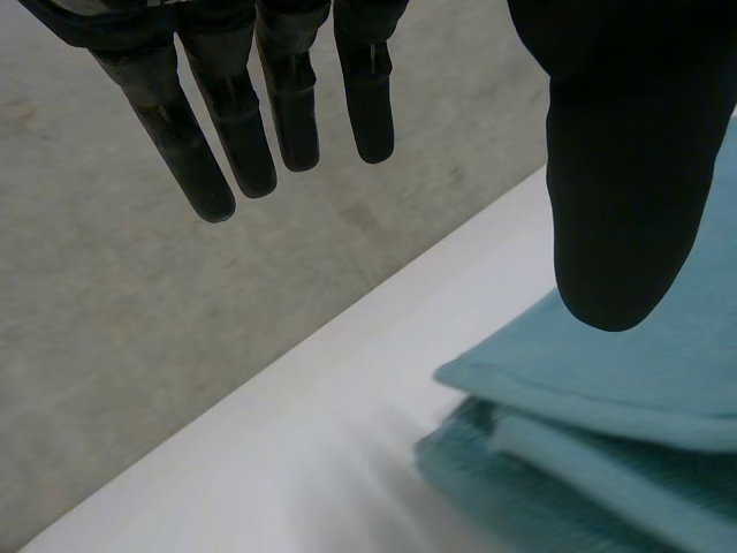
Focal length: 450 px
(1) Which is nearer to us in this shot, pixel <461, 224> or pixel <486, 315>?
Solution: Pixel <486, 315>
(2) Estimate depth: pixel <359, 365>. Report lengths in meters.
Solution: 0.464 meters
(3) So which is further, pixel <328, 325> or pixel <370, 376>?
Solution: Pixel <328, 325>
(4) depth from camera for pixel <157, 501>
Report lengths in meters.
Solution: 0.431 meters
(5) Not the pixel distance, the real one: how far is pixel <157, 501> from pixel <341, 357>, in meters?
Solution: 0.227 meters
